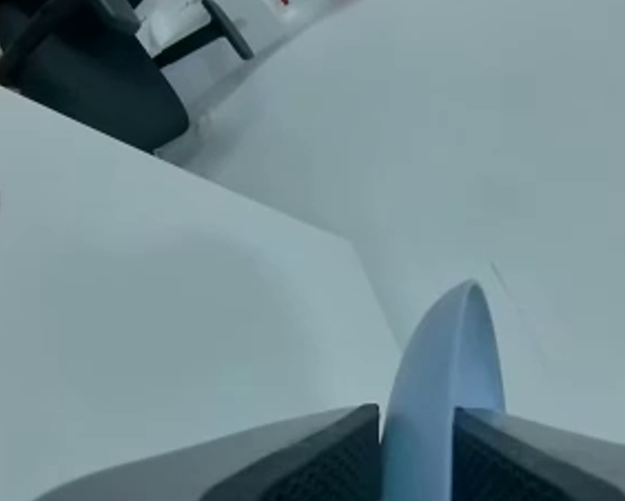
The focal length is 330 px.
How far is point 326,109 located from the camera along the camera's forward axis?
1049 mm

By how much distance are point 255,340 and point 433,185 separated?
677 millimetres

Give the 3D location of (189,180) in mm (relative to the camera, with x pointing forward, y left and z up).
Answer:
(414, 152, 84)

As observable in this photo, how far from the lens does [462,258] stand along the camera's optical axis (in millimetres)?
798

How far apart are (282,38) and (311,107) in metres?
0.373

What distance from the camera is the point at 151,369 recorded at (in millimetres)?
257

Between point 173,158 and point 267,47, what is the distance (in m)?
0.566

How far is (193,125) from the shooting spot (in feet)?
4.331

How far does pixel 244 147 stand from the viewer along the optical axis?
1180mm

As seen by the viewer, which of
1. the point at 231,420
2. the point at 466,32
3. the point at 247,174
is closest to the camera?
the point at 231,420

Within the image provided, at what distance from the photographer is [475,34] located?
85.2cm

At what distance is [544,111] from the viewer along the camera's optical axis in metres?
0.733

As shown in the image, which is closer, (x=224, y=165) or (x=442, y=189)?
(x=442, y=189)

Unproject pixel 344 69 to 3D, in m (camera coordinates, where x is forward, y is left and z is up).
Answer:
(1.044, -0.086, 0.604)

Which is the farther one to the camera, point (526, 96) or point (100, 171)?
point (526, 96)

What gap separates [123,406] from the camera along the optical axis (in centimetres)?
22.1

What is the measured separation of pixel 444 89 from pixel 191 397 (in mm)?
976

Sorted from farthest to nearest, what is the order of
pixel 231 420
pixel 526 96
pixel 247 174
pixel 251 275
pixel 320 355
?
pixel 247 174, pixel 526 96, pixel 320 355, pixel 251 275, pixel 231 420

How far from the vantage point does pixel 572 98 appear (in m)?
0.696

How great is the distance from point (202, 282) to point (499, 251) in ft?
2.318

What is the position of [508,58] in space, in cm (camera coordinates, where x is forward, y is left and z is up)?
(79.4, -55.2, 58.3)

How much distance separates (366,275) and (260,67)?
0.899 m
